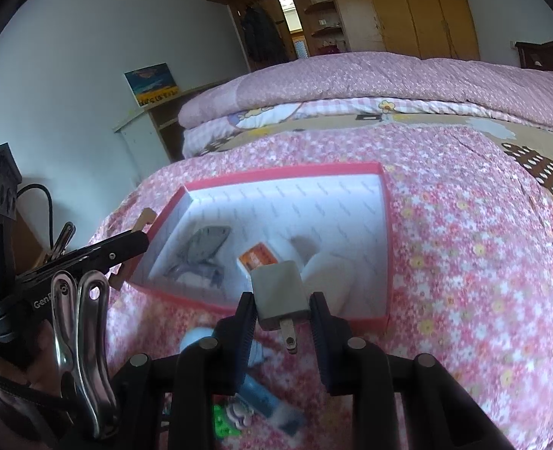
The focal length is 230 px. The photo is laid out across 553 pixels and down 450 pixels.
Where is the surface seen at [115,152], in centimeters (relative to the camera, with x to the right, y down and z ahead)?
(-110.0, -50.8, 127.6)

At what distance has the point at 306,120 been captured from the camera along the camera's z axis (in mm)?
676

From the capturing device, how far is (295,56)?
2.411 metres

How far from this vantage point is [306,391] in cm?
13.3

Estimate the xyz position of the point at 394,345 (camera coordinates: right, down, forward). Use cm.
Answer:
(8.4, 8.5, 13.6)

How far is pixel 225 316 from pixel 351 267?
0.118 metres

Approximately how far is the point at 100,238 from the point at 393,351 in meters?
0.494

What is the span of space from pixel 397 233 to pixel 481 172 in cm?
21.8

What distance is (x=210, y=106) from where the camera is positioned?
2.485 ft

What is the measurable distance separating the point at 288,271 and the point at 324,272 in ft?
0.226

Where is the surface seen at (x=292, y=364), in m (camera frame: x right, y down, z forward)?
(0.011, 0.102, 0.150)

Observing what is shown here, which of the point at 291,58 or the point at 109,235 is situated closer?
the point at 109,235

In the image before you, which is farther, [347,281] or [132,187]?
[132,187]

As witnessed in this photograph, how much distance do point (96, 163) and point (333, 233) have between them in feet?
5.196

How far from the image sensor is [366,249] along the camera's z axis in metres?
0.198

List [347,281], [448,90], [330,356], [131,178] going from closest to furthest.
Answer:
[330,356] → [347,281] → [448,90] → [131,178]

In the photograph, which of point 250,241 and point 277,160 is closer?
point 250,241

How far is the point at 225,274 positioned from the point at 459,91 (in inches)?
30.32

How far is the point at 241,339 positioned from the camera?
0.078 m

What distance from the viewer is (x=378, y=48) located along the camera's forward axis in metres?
1.835

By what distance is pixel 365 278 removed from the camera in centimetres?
17.9

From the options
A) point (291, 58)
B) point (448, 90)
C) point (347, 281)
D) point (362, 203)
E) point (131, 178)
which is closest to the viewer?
point (347, 281)

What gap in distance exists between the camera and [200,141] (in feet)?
2.727
